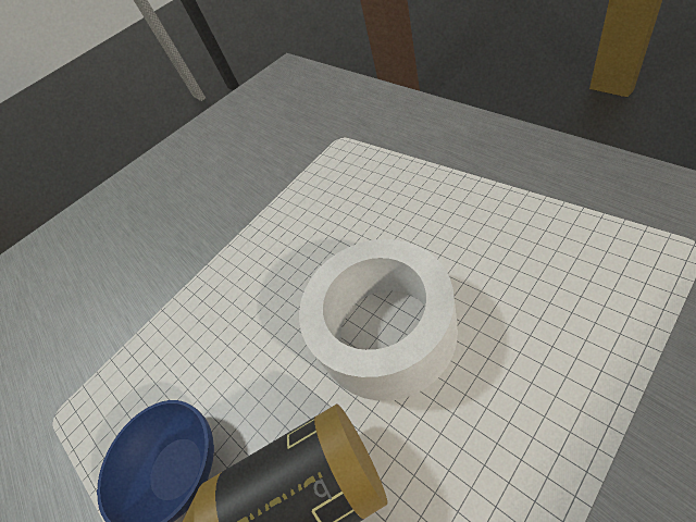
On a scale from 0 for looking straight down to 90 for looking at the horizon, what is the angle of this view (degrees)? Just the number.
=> 40
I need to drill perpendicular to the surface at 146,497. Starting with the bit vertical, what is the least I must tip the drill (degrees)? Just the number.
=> 32
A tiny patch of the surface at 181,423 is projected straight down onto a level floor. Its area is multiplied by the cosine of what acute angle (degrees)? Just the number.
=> 41
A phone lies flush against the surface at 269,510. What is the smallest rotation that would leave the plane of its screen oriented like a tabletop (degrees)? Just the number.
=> 19
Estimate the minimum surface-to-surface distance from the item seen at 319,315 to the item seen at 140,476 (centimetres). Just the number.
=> 9.1
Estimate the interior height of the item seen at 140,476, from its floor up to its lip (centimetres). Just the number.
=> 2.7
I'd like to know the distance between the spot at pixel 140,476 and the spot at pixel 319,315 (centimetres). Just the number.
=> 18.1
